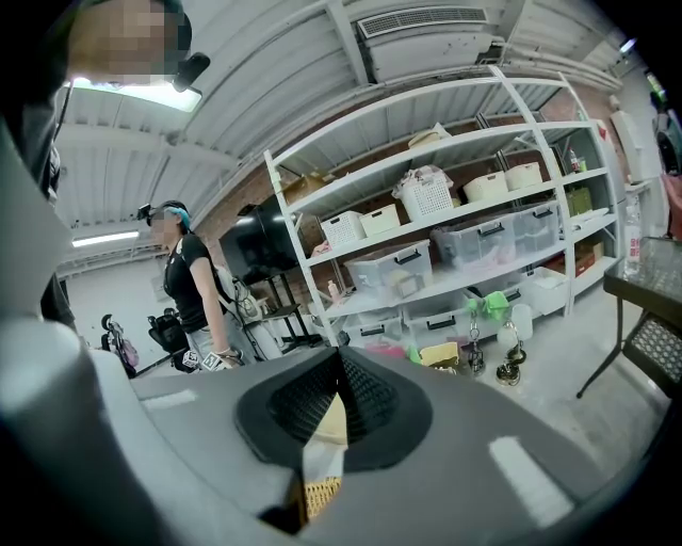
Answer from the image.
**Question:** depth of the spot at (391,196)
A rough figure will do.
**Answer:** 142 centimeters

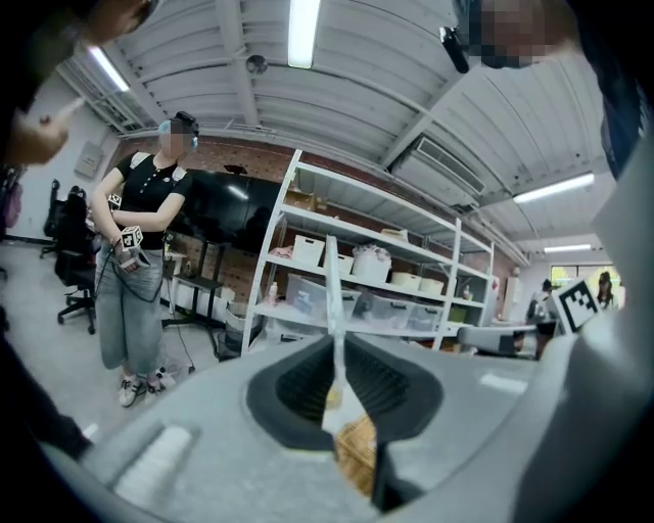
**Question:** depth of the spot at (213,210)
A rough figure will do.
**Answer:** 118 centimeters

